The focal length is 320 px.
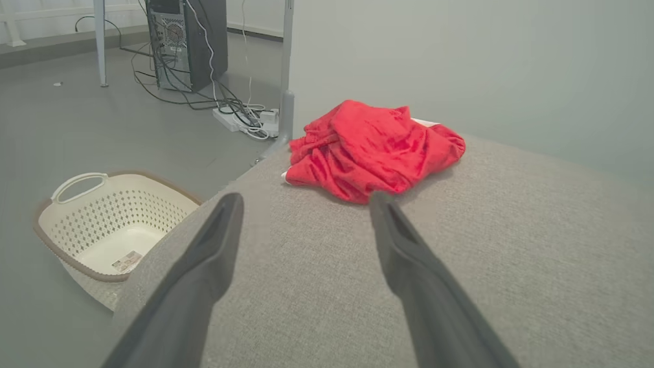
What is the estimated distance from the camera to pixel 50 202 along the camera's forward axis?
0.603 m

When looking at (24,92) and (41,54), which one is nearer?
(24,92)

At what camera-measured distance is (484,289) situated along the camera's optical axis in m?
0.242

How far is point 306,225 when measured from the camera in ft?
0.947

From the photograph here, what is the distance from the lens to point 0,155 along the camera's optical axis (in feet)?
3.189

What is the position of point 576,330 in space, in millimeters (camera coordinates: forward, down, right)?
(220, 101, 172)

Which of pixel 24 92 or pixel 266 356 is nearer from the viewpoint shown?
pixel 266 356

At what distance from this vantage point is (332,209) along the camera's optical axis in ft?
1.014

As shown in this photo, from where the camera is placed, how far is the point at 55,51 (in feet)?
6.006

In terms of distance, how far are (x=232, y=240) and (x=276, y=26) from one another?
313.0 cm

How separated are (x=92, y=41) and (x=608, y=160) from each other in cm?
275.8

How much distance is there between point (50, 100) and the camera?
1.353m

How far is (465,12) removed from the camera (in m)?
0.720

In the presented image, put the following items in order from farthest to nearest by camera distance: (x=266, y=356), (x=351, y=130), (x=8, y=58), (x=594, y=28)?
(x=8, y=58), (x=594, y=28), (x=351, y=130), (x=266, y=356)

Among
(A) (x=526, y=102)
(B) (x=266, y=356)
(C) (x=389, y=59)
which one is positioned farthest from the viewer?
(C) (x=389, y=59)

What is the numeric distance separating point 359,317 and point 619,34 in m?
0.798

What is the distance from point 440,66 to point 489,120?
0.182m

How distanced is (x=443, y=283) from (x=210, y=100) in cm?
166.9

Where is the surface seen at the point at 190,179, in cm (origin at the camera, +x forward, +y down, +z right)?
(100.0, -1.6, -44.3)

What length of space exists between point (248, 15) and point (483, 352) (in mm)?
3368

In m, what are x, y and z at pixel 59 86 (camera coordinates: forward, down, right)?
(1.501, -0.499, -1.368)

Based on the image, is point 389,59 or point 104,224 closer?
point 104,224

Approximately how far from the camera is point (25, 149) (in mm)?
1016
